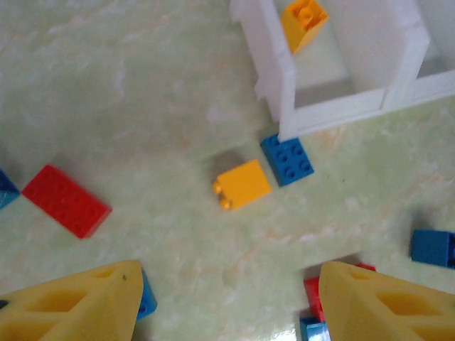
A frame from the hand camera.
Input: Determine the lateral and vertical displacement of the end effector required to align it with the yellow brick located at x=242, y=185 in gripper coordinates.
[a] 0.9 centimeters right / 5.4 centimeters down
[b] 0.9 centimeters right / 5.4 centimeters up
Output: [a]
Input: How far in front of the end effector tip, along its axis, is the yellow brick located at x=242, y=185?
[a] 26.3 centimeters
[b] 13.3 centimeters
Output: [b]
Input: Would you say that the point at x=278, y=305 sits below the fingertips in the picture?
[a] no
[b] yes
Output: [b]
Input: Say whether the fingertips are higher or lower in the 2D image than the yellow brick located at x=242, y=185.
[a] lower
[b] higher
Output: [a]
